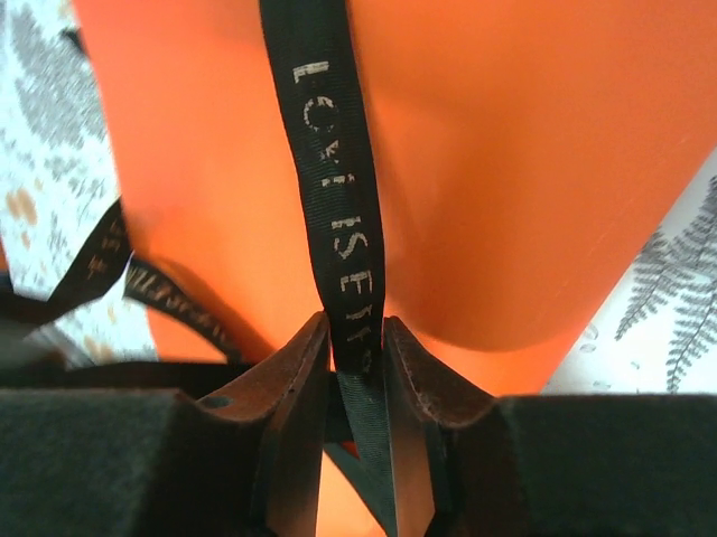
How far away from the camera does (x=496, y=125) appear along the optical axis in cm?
11.9

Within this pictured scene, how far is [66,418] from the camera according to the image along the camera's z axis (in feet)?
0.110

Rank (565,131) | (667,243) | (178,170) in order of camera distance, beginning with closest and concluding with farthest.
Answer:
1. (565,131)
2. (667,243)
3. (178,170)

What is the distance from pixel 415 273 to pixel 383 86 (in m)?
0.061

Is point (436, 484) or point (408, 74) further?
point (408, 74)

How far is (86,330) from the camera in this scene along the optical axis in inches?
18.17

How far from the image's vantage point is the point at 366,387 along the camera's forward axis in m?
0.149

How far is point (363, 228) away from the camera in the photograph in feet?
0.436

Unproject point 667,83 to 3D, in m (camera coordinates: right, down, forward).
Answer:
(0.073, -0.044, 0.104)

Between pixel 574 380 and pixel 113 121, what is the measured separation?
0.245m

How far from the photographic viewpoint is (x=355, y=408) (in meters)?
0.154

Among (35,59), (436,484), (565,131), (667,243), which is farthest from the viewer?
(35,59)

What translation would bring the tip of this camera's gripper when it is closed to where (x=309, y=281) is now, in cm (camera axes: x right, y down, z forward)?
(-1.9, -1.3, 3.1)

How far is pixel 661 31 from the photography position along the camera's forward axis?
98 millimetres

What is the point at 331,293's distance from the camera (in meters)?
0.136

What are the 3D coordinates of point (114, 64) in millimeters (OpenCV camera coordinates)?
(-113, -93, 201)

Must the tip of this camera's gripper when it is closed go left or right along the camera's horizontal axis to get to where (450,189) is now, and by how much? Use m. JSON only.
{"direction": "right", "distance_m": 0.029}

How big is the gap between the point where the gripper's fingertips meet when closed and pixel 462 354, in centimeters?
3.9

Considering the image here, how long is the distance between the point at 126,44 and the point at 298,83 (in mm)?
115

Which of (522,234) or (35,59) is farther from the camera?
(35,59)

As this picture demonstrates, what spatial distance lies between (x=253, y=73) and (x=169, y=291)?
0.426ft

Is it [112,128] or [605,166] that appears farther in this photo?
[112,128]

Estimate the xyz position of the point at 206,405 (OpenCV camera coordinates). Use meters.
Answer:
(-0.025, 0.023, 0.072)

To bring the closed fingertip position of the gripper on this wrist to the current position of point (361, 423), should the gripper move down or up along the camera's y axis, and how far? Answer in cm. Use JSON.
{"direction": "down", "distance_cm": 3.7}

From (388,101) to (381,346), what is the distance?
3.04 inches

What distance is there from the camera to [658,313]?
0.487 feet

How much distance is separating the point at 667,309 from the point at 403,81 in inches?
4.52
